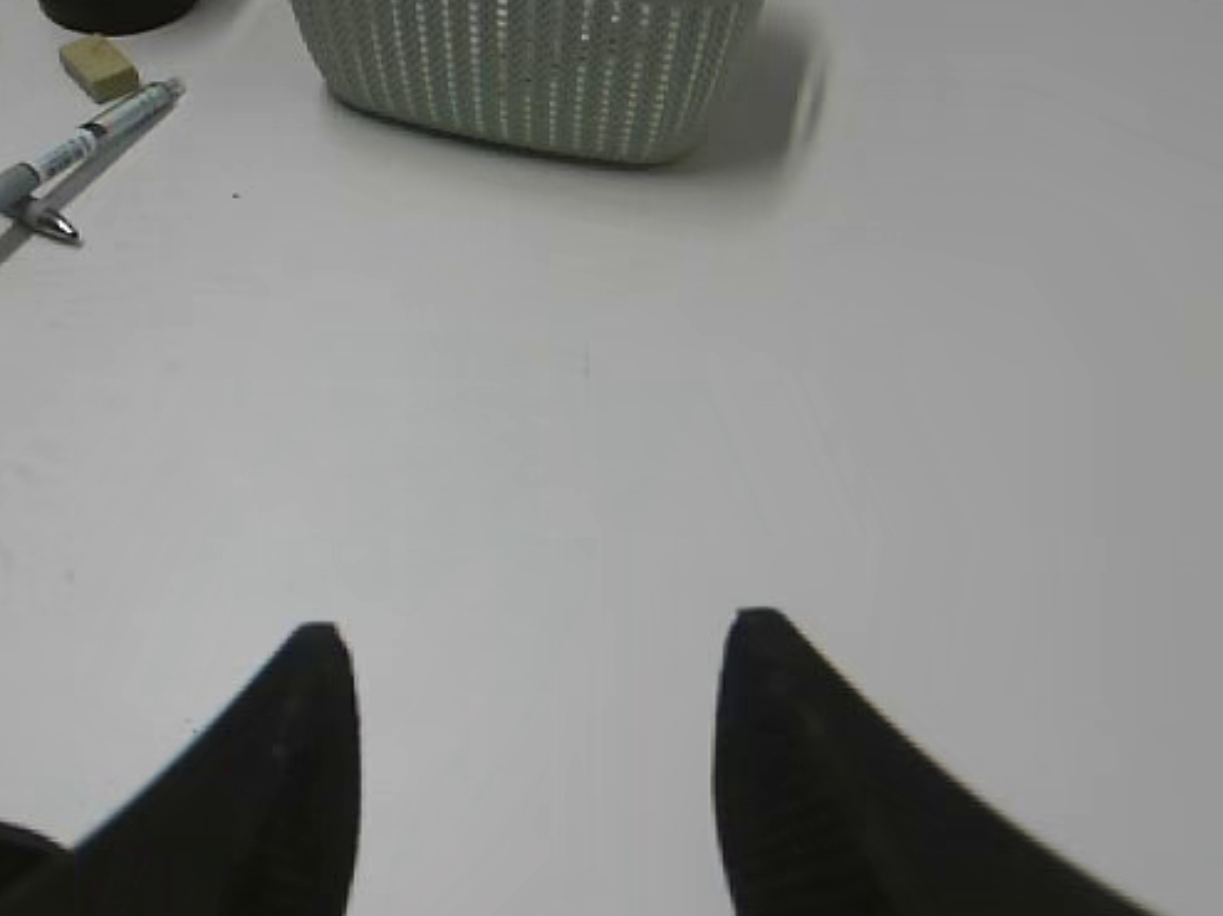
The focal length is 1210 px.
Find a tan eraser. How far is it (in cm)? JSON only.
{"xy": [90, 58], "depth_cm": 54.4}
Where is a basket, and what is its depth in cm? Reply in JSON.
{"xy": [563, 28], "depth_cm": 47.1}
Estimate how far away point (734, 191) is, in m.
0.523
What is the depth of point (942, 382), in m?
0.457
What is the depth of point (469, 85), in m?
0.506
